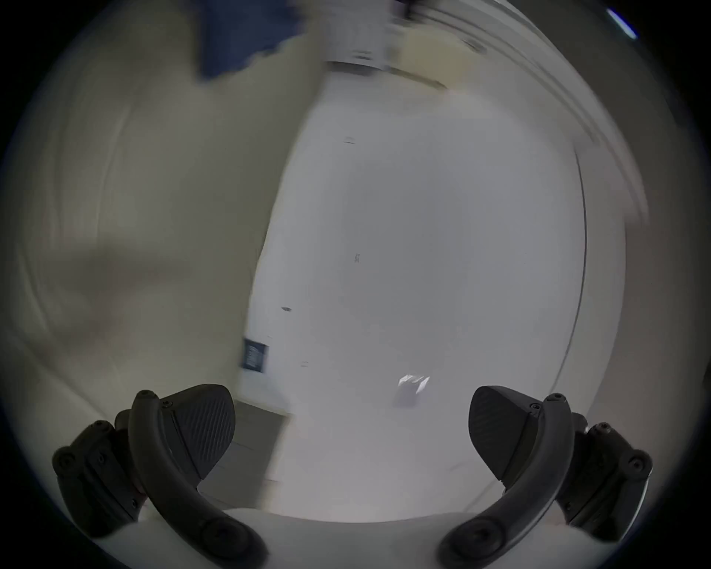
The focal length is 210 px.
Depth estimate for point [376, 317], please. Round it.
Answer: 1.07 m
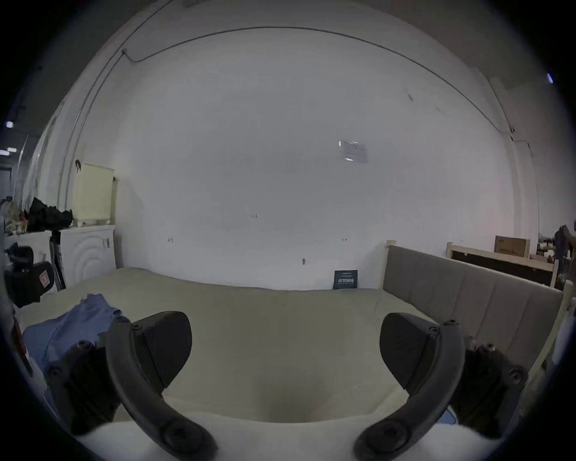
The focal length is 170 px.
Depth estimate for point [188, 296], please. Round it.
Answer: 0.79 m
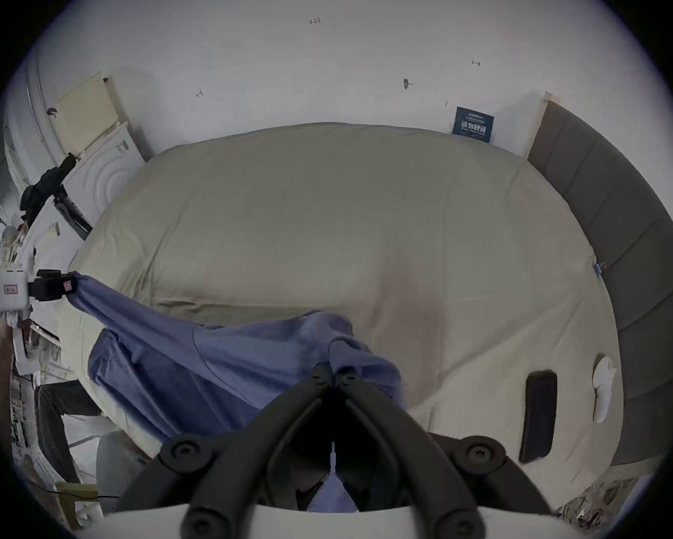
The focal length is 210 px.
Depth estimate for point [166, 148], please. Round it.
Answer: 0.96 m
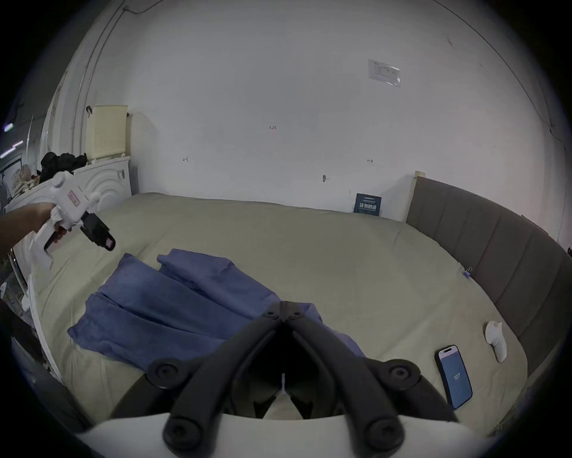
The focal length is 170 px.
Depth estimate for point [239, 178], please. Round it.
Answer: 1.04 m
